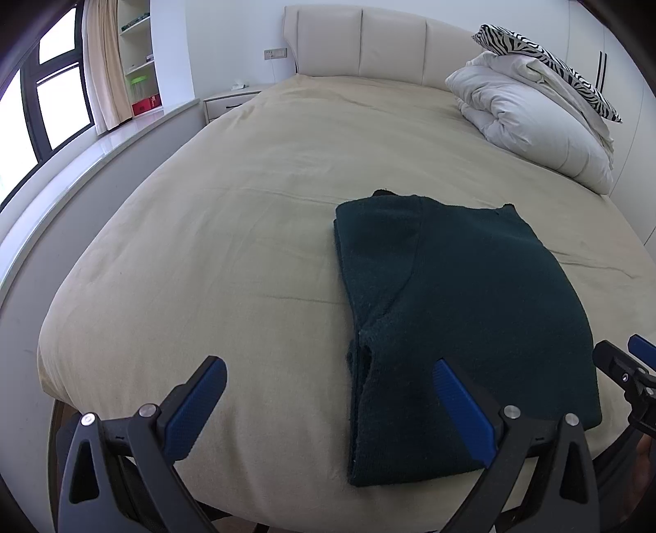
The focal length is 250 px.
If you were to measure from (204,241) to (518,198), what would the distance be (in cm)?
49.6

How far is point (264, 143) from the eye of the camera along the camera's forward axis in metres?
0.39

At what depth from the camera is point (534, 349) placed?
0.501ft

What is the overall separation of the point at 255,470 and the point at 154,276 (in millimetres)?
196

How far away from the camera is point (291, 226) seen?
25.0 centimetres

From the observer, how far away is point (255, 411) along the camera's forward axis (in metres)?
0.14

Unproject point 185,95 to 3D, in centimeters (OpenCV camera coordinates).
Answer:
(-100.0, -131.7, 117.8)

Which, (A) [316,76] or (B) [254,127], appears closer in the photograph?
(B) [254,127]

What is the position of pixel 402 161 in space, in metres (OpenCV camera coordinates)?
(0.121, -0.200, 0.367)

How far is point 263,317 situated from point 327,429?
9.4 cm

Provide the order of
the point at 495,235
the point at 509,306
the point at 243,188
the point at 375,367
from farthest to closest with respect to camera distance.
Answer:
1. the point at 243,188
2. the point at 495,235
3. the point at 509,306
4. the point at 375,367

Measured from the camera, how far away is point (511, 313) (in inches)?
6.90

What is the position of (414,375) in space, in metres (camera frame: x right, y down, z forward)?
(0.056, 0.060, 0.148)

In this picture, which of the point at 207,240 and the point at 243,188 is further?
the point at 243,188

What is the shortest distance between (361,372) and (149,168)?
58.14 inches

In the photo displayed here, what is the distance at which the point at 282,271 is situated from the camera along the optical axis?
21.3 centimetres

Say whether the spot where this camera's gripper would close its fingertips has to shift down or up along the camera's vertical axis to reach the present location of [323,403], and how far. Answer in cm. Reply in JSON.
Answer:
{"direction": "down", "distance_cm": 4.3}

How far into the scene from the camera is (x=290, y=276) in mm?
211

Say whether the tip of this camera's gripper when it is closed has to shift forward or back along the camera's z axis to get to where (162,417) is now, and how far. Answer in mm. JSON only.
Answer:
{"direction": "back", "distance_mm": 70}

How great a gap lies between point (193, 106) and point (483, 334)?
1.89 metres

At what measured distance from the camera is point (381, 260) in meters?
0.21

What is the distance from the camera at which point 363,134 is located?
1.432 ft

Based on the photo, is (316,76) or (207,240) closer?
(207,240)

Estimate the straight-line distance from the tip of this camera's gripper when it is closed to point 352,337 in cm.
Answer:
5.1

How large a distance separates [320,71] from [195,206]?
1.59m

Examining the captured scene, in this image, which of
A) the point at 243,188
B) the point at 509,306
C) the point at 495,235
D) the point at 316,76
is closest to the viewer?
the point at 509,306

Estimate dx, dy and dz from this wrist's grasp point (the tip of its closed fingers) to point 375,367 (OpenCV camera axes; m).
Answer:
(0.030, 0.018, 0.019)
